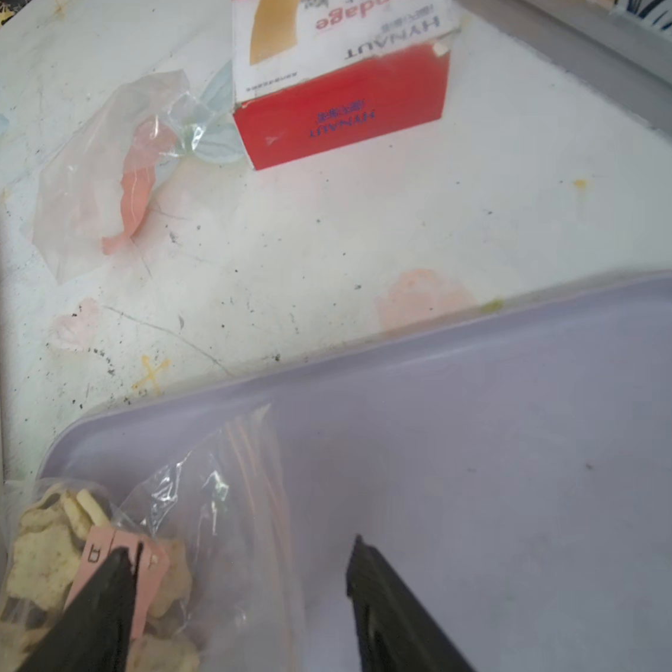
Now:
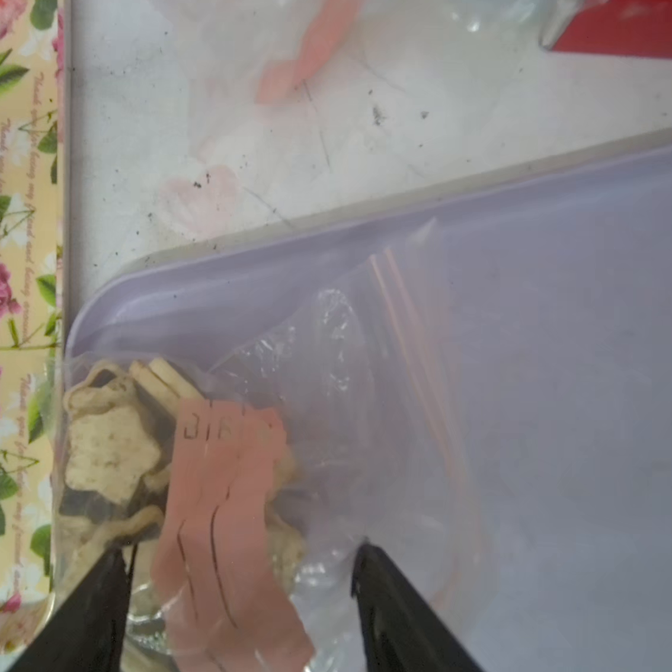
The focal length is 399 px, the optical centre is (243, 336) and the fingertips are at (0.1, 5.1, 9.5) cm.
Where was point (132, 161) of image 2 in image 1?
[34, 314]
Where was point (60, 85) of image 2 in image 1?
out of view
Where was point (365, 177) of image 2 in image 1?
[173, 274]
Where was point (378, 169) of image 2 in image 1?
[179, 266]
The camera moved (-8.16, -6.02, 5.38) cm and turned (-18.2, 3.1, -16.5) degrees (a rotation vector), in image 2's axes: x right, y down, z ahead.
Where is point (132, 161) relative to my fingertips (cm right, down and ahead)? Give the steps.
Match in image 1: (34, 314)
Lens distortion: small
Without the rotation = (34, 314) rotated by (18.2, -3.1, 16.5) degrees = (20, 106)
Shift in x = 20 - 132 = -112 px
Pixels from centre = 20 - 243 = -223 px
Depth = (focal length * move right - pixels from centre * move ahead) / shift = (399 * (-8.16) - (-223) * 5.38) / (-112) = (-3255.84 - (-1199.74)) / (-112) = -2056.1 / (-112) = 18.4 cm
Right of the camera: about -5.1 cm
Down from the camera: about -7.5 cm
From the fingertips = (right, down, depth) - fingertips = (-5.1, -7.5, 18.4) - (0.1, 5.1, 9.5) = (-5.2, -12.6, 8.9) cm
Between the fingers? no
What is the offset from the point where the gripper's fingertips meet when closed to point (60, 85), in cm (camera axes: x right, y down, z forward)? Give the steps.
Match in image 1: out of view, so can't triangulate
Estimated depth: about 17.7 cm
Right of the camera: about -8.1 cm
Down from the camera: about -10.4 cm
From the fingertips = (right, down, depth) - fingertips = (-8.1, -10.4, 17.7) - (0.1, 5.1, 9.5) = (-8.2, -15.5, 8.2) cm
Between the fingers? no
